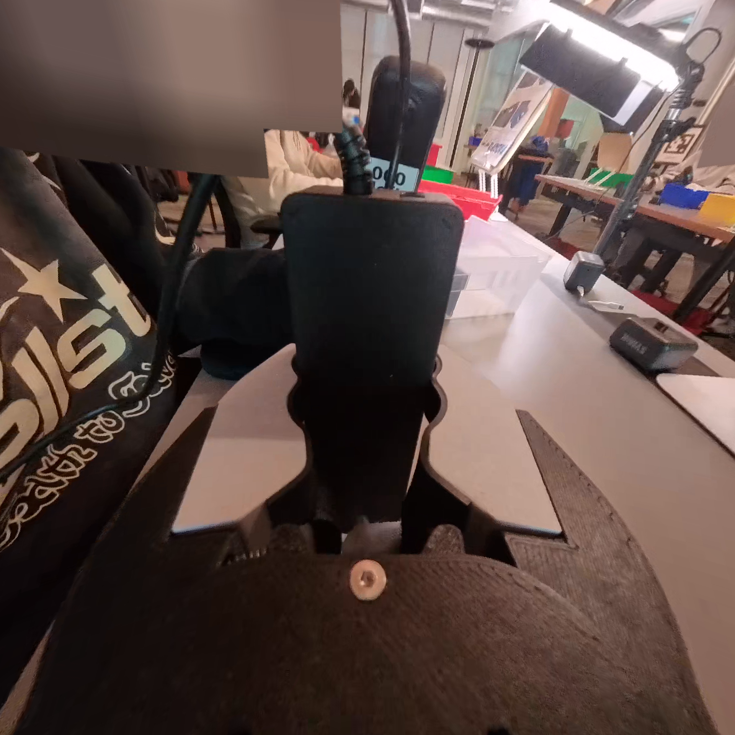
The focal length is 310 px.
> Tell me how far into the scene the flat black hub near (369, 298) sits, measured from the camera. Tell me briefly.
It's roughly 0.085 metres from the lens.
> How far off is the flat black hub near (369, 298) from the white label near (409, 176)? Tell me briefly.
Roughly 0.176 metres.
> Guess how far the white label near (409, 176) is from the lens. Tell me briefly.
The depth is 0.216 metres.
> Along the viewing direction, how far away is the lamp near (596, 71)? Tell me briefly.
0.589 metres or so.
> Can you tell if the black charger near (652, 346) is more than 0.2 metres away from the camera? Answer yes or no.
Yes
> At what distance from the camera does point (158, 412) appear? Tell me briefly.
Roughly 0.299 metres.
